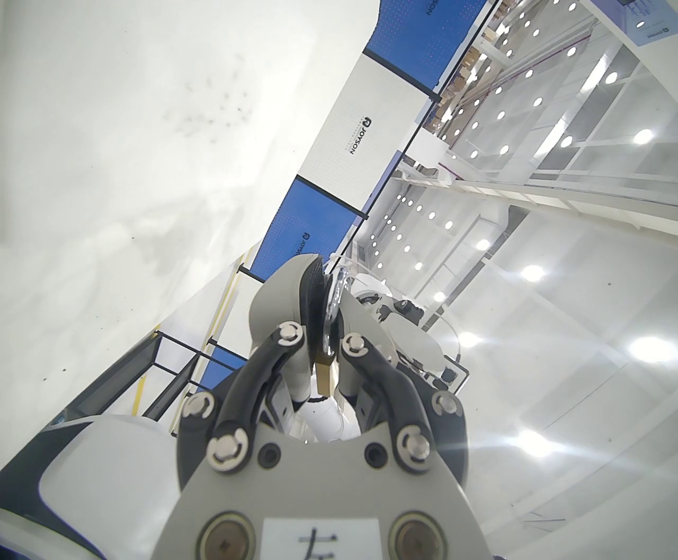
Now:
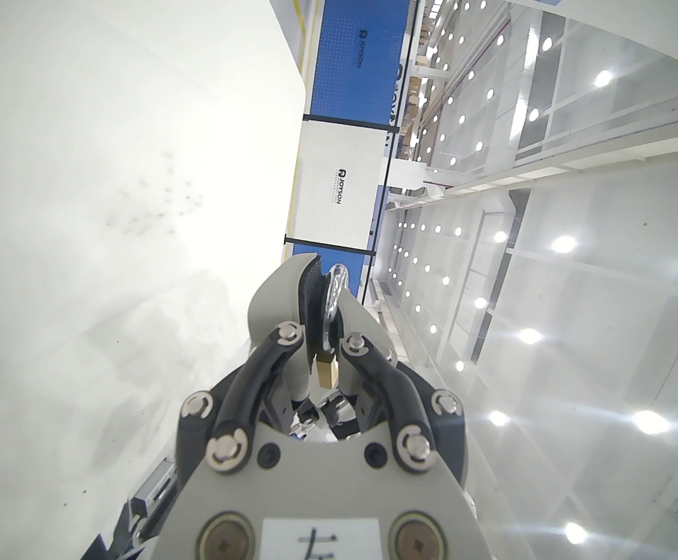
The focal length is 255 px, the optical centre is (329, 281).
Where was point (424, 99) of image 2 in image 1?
[474, 77]
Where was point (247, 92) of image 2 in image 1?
[330, 11]
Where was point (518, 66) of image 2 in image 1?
[576, 86]
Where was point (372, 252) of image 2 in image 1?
[365, 215]
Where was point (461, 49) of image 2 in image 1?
[531, 42]
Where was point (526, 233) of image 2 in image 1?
[506, 250]
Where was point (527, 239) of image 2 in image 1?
[504, 256]
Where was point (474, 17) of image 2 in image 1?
[558, 15]
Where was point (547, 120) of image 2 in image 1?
[576, 152]
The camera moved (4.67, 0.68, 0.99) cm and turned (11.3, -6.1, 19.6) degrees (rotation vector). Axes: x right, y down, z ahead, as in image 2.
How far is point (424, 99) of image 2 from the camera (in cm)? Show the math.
In image 1: (474, 77)
Lens distortion: too large to triangulate
Depth by eye ≈ 1122.9 cm
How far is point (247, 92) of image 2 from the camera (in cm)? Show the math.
In image 1: (330, 11)
Lens distortion: too large to triangulate
Depth by eye ≈ 32.6 cm
